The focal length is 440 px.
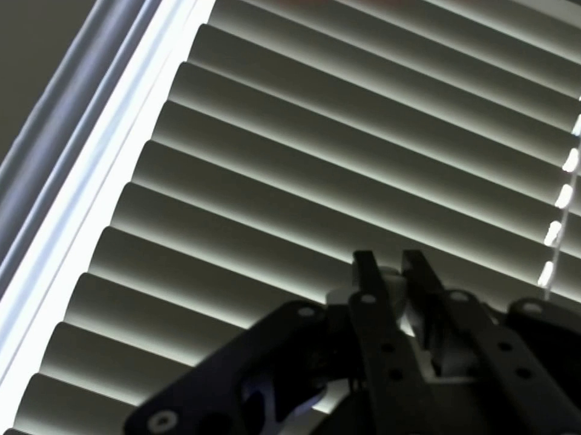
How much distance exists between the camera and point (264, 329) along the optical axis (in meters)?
0.113

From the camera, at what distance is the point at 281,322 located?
0.116m

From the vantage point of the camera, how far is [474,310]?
118 millimetres

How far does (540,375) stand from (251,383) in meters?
0.059

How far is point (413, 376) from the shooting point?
87mm

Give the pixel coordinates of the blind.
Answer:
(315,150)

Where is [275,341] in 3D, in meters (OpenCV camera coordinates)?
(-0.004, 0.030, 0.107)

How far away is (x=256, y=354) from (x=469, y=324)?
5.3cm

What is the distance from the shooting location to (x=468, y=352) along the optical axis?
0.329ft

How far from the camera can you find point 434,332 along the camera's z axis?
130 millimetres

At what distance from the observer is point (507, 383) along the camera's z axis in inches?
3.30

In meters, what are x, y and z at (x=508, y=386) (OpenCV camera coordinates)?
(0.042, 0.032, 0.083)

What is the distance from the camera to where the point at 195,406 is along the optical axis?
87 millimetres

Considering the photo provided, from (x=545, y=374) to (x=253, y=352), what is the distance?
62 millimetres
